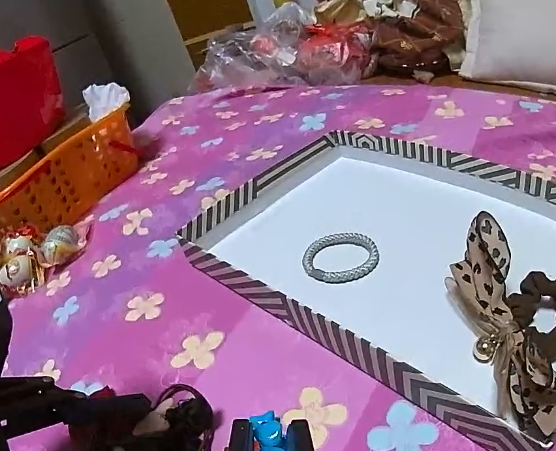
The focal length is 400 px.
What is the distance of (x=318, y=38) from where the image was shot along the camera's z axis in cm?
92.8

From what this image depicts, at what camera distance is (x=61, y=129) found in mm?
560

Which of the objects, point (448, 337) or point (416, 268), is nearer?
point (448, 337)

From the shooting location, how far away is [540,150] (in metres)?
0.41

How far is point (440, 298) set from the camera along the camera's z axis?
0.854 ft

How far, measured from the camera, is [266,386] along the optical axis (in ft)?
0.78

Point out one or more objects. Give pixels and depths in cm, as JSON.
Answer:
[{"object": "cream pillow", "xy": [545, 41], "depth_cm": 65.7}, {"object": "orange plastic basket", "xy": [62, 174], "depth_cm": 54.7}]

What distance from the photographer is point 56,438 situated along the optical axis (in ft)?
0.79

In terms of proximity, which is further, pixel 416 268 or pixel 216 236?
pixel 216 236

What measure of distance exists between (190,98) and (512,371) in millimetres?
883

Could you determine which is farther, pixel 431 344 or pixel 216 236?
pixel 216 236

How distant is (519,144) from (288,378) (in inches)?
15.00

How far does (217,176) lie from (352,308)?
318 mm

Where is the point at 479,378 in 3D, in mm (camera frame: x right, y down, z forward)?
(120, 82, 201)

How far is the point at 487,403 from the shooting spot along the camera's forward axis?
18.7cm

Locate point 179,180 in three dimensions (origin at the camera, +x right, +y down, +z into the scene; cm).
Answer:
(-13.8, -6.8, 56.5)

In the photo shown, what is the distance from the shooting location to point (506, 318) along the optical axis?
20.7cm

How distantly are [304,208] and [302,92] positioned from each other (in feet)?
1.53
